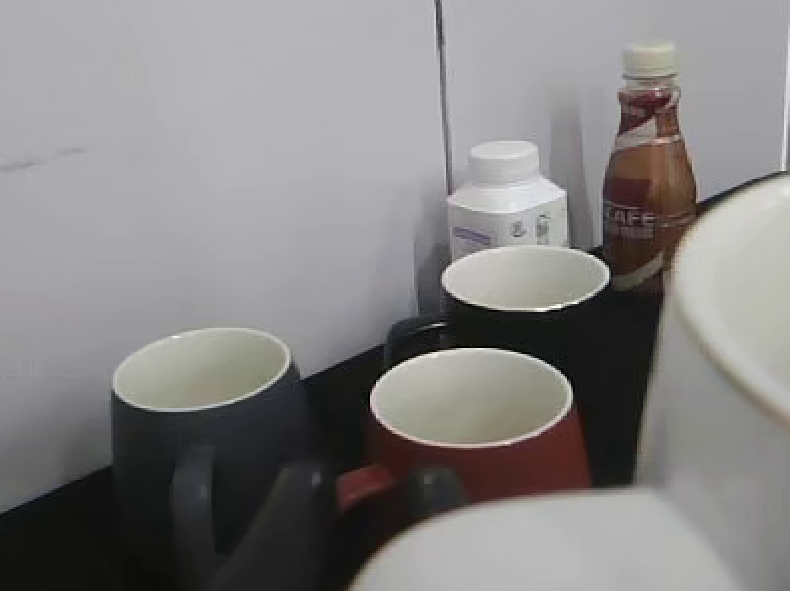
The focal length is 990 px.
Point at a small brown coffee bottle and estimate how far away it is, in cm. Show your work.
Pixel: (650, 187)
Edges: (649, 45), (649, 292)
Size in pixels = 292 - 45 = 247 px
Actual size ≈ 15.7 cm
Depth = focal length · actual size / size in pixels = 990 · 15.7 / 247 = 62.9 cm
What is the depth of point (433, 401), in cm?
41.8
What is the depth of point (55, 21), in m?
0.457
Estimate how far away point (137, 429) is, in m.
0.403
